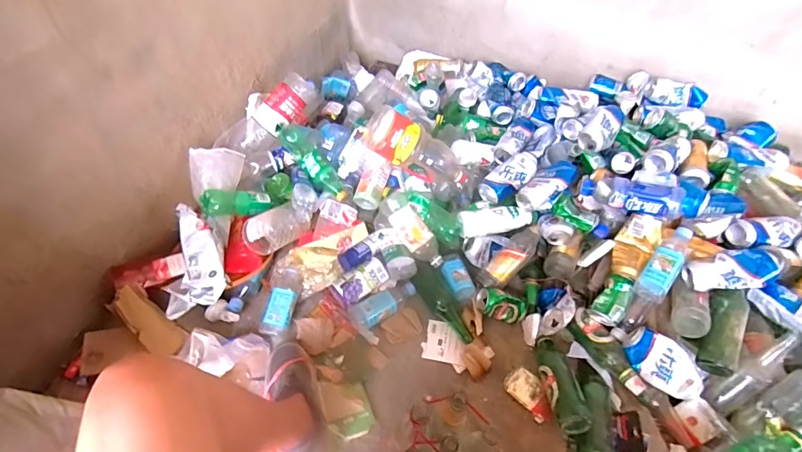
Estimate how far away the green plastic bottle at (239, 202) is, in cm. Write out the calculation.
Opposite edges: (199, 202), (278, 203)
True size ≈ 19.1 cm
Apparent size = sqrt((278 - 199)^2 + (203 - 202)^2) = 79 px
Focal length ≈ 440 px
Distance = focal length * true size / apparent size = 440 * 19.1 / 79 = 106.4 cm
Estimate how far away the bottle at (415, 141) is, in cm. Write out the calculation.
Opposite edges: (369, 121), (468, 182)
True size ≈ 29.2 cm
Apparent size = sqrt((468 - 369)^2 + (182 - 121)^2) = 116 px
Distance = focal length * true size / apparent size = 440 * 29.2 / 116 = 110.8 cm
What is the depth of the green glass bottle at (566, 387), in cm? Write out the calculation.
Opposite edges: (543, 337), (579, 435)
True size ≈ 21.8 cm
Apparent size = sqrt((579 - 543)^2 + (435 - 337)^2) = 104 px
Distance = focal length * true size / apparent size = 440 * 21.8 / 104 = 92.2 cm
